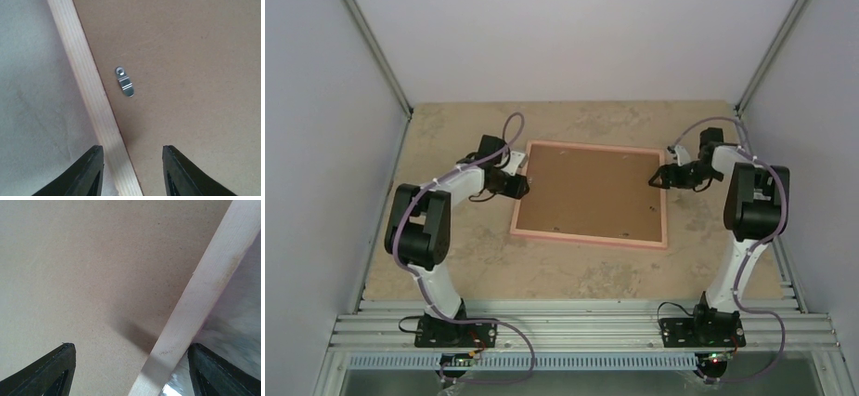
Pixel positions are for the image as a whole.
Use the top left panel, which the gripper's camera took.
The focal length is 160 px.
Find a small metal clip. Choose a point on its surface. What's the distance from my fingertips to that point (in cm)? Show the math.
Where the fingertips would meet: pixel (133, 154), depth ≈ 9.5 cm
Small metal clip: pixel (125, 81), depth ≈ 12.7 cm
Forward = object depth - fingertip depth = 12.7 - 9.5 = 3.2 cm
Right of the fingertips ≈ -0.6 cm
Down from the fingertips ≈ -4.7 cm
Straight-line distance = sqrt(forward^2 + right^2 + down^2) = sqrt(3.2^2 + (-0.6)^2 + (-4.7)^2) = 5.7 cm
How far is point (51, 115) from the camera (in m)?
0.117
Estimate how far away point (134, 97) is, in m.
0.130
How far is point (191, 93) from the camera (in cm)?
14.2
